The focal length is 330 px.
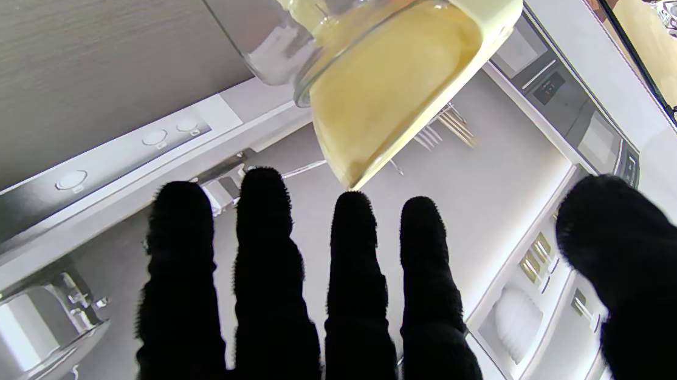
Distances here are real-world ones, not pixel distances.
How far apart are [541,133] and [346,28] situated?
0.75 m

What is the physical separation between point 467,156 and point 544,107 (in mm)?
349

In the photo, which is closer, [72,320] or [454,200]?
[72,320]

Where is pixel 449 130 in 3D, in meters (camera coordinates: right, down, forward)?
(0.203, -0.108, 0.610)

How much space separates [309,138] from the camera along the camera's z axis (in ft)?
1.63

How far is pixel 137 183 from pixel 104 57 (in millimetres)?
174

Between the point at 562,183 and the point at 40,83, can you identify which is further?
the point at 562,183

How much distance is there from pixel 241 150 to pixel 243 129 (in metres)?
0.03

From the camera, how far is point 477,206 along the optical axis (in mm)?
573

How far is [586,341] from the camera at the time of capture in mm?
588

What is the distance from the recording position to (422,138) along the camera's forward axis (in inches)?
22.64

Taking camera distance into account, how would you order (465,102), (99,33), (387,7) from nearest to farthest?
(387,7) < (99,33) < (465,102)

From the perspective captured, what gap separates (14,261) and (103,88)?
211 millimetres

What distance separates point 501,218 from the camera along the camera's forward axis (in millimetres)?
586

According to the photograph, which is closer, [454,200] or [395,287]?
[395,287]

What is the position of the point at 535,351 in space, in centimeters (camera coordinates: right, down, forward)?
(31.3, 25.7, 52.7)

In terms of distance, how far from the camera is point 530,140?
2.331 feet

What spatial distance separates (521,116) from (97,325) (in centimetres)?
82.1

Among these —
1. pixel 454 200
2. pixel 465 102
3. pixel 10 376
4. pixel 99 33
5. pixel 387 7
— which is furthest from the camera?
pixel 465 102

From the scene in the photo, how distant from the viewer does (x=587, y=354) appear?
581mm

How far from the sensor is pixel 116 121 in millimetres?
377

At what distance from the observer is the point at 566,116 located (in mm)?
824

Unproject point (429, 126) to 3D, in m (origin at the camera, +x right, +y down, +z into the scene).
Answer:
(0.161, -0.113, 0.591)
